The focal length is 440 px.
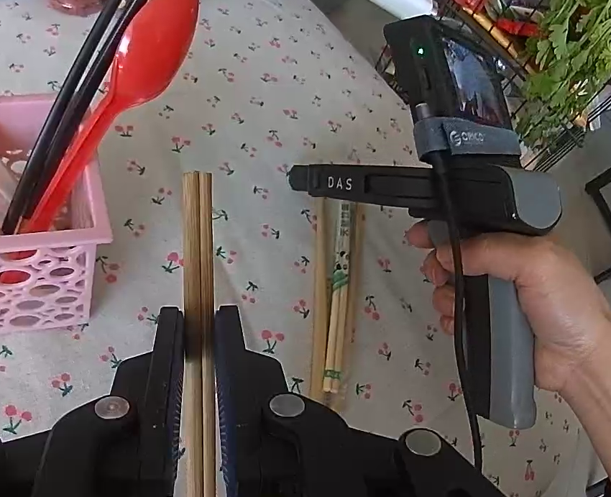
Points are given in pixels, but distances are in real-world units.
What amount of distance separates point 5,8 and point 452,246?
406mm

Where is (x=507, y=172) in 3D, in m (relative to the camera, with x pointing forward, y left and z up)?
(0.177, -0.090, 0.030)

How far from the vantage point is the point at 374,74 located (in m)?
0.478

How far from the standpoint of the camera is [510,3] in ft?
1.452

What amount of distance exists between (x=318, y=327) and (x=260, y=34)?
31.3cm

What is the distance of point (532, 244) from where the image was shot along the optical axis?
185mm

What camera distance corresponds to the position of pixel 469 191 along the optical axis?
7.50 inches

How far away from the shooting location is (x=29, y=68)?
27.3 cm

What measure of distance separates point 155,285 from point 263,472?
7.69 inches

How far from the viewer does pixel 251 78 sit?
379mm

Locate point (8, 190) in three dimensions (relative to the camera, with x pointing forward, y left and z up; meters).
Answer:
(0.164, 0.132, 0.024)

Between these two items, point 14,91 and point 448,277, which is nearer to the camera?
point 448,277

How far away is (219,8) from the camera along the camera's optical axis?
1.372 feet

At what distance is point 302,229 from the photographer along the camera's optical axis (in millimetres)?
317

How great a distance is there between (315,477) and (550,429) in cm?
37.3

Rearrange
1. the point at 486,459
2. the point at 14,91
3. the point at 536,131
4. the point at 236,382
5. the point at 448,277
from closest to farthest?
the point at 236,382 → the point at 448,277 → the point at 14,91 → the point at 486,459 → the point at 536,131

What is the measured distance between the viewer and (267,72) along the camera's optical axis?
39.4 cm

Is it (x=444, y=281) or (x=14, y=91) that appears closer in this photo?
(x=444, y=281)

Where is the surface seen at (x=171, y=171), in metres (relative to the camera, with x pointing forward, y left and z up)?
(0.290, 0.092, 0.053)

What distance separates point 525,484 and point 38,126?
41.7 cm

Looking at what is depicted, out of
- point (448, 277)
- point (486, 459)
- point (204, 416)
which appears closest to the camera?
point (204, 416)

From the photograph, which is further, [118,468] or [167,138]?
[167,138]

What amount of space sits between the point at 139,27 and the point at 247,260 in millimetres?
184
